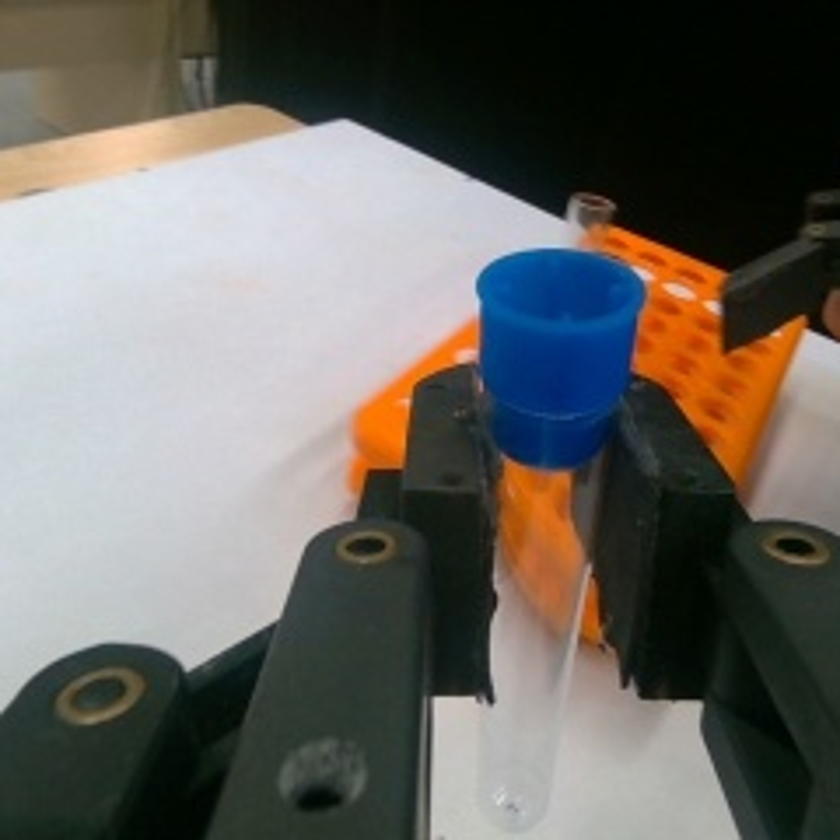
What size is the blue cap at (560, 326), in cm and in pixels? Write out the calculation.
True size ≈ 2.6 cm
Edges: (560, 250), (560, 467)
Size in the image = 467 - 250 = 217 px
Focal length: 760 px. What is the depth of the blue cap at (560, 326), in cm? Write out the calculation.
Depth = focal length * true size / size in the image = 760 * 2.6 / 217 = 9.1 cm
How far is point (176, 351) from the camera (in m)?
0.344
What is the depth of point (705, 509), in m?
0.077
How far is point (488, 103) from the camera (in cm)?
122.4
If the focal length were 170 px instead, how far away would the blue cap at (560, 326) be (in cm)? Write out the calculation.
Depth = focal length * true size / size in the image = 170 * 2.6 / 217 = 2.0 cm
